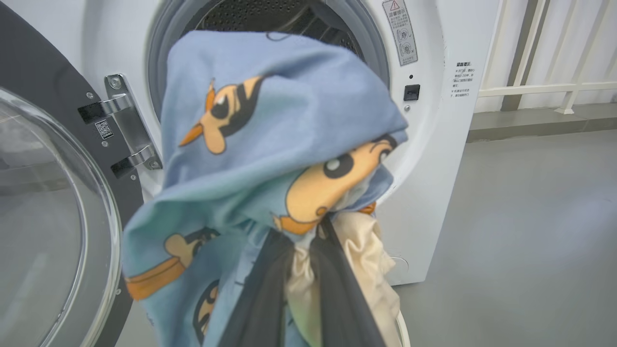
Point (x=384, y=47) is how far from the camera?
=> Point (x=384, y=47) sits about 29.4 cm away.
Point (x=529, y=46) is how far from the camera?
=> Point (x=529, y=46) sits about 106.5 cm away.
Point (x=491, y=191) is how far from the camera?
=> Point (x=491, y=191) sits about 80.8 cm away.
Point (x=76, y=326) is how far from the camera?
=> Point (x=76, y=326) sits about 19.1 cm away.
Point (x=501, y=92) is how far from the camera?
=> Point (x=501, y=92) sits about 119.6 cm away.
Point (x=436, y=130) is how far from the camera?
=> Point (x=436, y=130) sits about 33.6 cm away.
